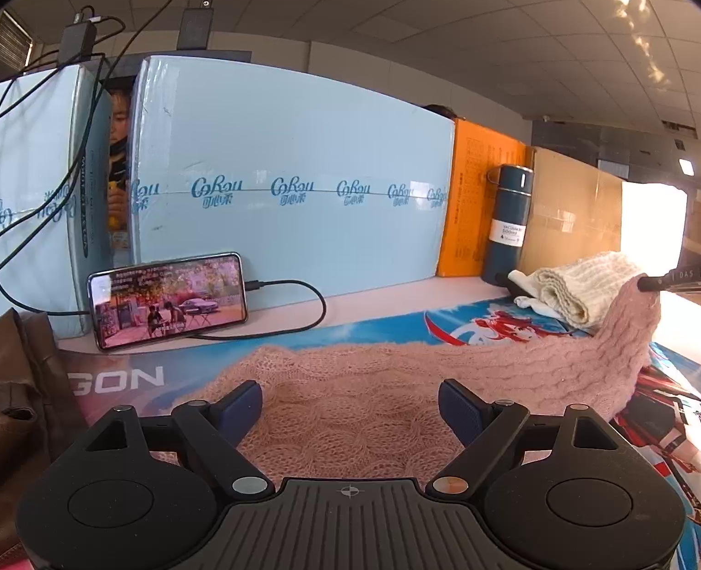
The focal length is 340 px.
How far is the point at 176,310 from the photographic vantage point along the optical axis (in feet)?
0.97

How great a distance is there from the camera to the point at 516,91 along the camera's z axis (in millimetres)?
3982

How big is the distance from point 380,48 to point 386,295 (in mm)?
4269

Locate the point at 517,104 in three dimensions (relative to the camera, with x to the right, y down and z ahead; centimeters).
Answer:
(270.0, -296.9, 454.0)

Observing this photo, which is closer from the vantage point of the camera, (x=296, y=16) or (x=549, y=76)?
(x=296, y=16)

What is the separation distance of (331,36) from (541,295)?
4.10 m

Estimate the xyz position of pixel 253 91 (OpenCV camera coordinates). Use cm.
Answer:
(-9.8, -19.7, 29.7)

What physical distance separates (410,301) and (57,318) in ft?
1.40

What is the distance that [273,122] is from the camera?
32.2 centimetres

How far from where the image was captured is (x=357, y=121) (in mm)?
386

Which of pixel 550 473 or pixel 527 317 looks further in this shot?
pixel 527 317

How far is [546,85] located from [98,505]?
5.06m

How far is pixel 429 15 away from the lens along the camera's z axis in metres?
2.46

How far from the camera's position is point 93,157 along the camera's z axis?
281mm

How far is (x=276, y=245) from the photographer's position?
1.207 ft

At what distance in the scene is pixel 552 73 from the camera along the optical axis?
298.2 cm

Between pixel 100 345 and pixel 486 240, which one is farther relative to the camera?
pixel 486 240

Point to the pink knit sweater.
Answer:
(350, 399)
